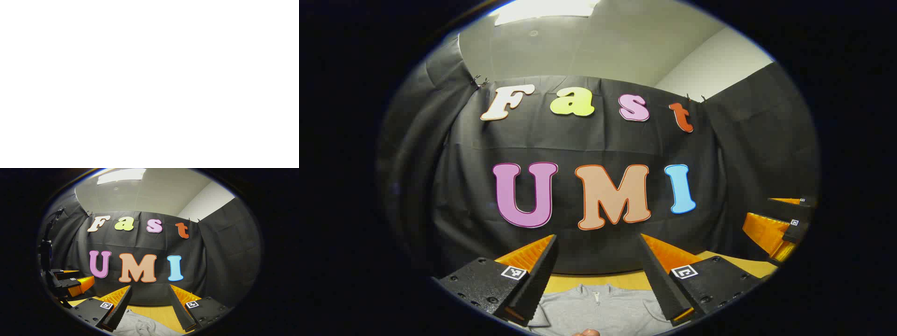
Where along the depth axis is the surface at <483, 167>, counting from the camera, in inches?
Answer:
21.7 in.
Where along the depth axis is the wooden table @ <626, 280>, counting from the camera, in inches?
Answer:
18.9 in.
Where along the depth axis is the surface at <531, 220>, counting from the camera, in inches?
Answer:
21.4 in.
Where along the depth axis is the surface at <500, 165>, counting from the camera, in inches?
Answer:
22.4 in.
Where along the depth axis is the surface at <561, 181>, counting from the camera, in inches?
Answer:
23.5 in.
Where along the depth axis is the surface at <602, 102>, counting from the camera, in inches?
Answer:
30.2 in.
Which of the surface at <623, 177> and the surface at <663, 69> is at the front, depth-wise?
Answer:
The surface at <623, 177>.
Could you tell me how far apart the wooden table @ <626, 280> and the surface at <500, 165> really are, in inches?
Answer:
32.0 in.
